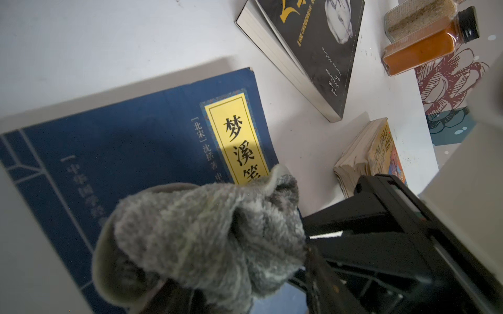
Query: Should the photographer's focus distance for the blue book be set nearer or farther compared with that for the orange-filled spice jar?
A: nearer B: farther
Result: A
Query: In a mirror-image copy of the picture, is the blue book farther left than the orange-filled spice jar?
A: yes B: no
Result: B
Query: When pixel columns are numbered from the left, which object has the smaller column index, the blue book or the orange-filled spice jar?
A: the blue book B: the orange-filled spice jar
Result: A
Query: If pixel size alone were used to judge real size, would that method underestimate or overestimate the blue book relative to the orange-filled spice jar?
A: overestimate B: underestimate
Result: A
